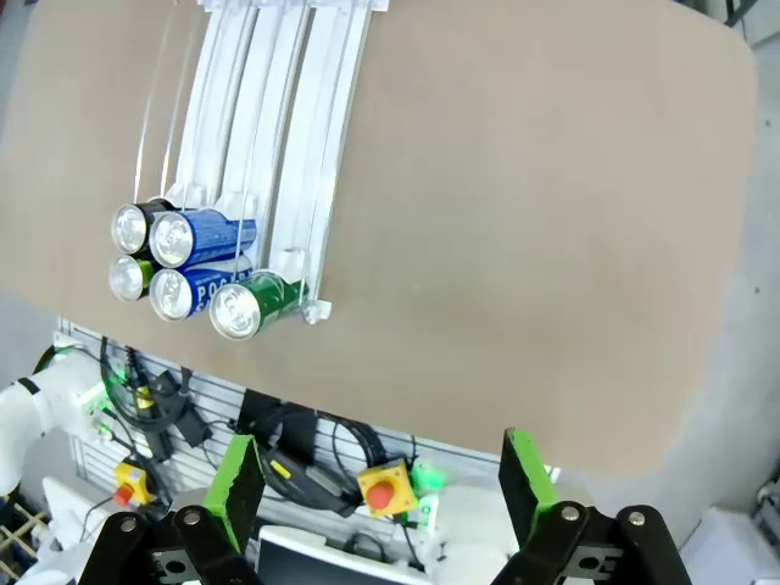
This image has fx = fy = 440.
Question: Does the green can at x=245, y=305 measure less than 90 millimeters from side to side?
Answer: Yes.

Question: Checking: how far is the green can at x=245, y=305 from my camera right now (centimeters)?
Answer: Approximately 37.4 centimeters.

